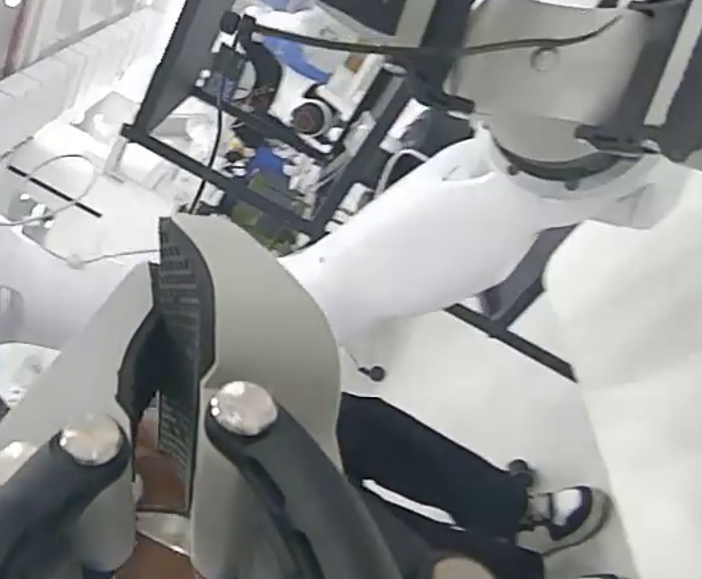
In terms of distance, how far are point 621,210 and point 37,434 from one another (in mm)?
369

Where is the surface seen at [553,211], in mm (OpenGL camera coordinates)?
(108, 42, -388)

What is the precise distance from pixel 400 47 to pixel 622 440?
313 mm

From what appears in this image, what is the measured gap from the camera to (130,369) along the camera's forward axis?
0.090 meters

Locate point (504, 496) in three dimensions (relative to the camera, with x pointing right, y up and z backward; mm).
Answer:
(254, -364, -1264)

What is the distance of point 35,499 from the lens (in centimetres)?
7.0

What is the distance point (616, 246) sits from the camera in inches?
21.64

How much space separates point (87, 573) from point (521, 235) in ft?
1.201

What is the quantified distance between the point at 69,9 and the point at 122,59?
609mm

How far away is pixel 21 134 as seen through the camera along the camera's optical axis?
434.9 cm

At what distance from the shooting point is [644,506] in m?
0.413

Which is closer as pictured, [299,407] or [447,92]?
[299,407]

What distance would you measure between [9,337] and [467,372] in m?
1.508

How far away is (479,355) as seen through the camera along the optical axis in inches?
73.64

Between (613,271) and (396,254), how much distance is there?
0.188 metres

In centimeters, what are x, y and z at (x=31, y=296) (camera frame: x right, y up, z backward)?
(-24.9, -1.2, -46.8)

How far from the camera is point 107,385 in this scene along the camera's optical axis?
0.085m

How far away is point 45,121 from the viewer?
179.88 inches

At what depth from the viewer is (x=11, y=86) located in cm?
408.6
